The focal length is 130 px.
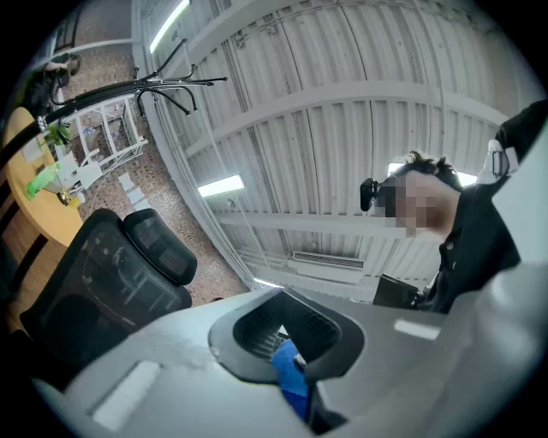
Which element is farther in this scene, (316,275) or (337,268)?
(316,275)

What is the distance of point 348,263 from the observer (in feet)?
7.141

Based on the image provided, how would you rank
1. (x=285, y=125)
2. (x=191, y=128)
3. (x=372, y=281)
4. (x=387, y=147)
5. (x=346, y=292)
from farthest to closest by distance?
(x=346, y=292) → (x=372, y=281) → (x=191, y=128) → (x=285, y=125) → (x=387, y=147)

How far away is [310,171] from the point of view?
176.5 centimetres

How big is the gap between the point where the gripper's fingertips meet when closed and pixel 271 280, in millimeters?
4509

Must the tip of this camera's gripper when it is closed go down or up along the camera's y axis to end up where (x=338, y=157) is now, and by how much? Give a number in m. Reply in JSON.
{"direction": "up", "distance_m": 0.877}

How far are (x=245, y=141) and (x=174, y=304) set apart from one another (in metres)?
2.207

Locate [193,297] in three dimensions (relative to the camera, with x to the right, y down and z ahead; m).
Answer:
(-2.170, 1.956, 2.679)

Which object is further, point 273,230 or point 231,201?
point 273,230

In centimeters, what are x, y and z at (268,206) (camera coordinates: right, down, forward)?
(-18.5, -28.7, 252.2)

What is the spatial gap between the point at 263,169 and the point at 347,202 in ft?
4.703

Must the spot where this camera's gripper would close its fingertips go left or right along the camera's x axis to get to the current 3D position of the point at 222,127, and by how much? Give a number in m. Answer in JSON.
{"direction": "left", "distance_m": 0.832}

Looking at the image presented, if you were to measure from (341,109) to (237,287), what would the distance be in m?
5.120

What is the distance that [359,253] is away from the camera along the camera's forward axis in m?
2.218

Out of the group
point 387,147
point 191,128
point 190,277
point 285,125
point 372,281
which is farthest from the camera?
point 372,281

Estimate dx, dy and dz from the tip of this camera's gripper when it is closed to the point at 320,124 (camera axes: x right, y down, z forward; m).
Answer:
(0.520, -1.251, 1.225)

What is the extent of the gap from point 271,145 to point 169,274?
194.1 centimetres

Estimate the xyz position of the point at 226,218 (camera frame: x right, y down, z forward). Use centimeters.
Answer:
(-124.0, -6.2, 299.3)

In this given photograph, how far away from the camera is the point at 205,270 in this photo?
3.109 meters

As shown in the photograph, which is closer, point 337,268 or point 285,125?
point 285,125

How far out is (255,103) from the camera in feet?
4.739

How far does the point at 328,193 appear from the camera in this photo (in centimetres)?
185.0

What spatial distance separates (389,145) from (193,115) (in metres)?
3.267

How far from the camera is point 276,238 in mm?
2968

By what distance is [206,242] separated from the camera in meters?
3.176

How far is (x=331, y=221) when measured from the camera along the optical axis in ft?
6.395

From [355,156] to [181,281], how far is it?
1.986 meters
